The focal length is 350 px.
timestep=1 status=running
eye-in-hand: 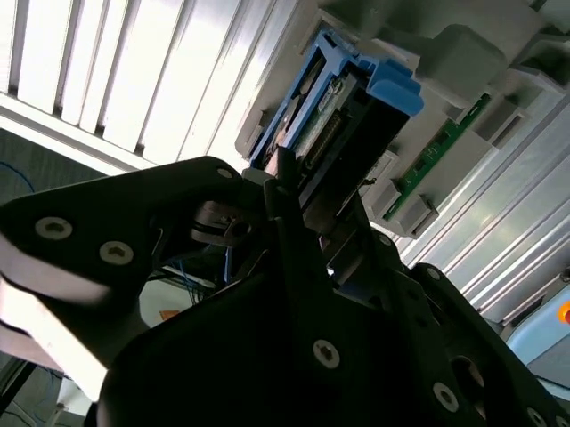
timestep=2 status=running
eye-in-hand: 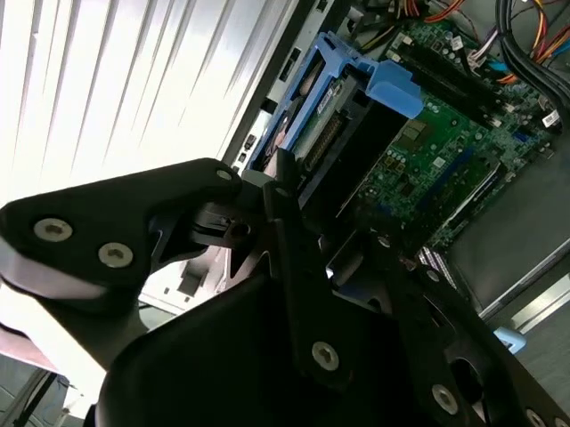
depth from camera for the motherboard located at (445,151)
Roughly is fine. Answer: Somewhere near 0.46 m.
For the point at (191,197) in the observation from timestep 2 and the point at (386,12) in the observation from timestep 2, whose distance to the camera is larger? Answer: the point at (386,12) in the observation from timestep 2
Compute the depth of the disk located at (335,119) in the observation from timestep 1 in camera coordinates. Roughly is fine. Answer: Depth: 0.13 m.
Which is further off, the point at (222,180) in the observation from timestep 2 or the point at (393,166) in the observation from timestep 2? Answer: That's the point at (393,166) in the observation from timestep 2.
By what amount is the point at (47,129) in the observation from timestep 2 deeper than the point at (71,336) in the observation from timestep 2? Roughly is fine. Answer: Approximately 0.42 m.
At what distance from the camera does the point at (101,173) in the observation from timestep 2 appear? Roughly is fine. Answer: The depth is 0.51 m.
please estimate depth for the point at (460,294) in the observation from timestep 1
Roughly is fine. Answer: Maybe 0.11 m.
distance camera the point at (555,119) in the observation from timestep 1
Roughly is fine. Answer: 0.31 m from the camera.
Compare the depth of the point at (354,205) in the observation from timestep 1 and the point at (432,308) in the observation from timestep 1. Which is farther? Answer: Probably the point at (354,205) in the observation from timestep 1.
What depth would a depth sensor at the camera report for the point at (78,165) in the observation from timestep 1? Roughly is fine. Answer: The point at (78,165) in the observation from timestep 1 sits about 1.26 m away.
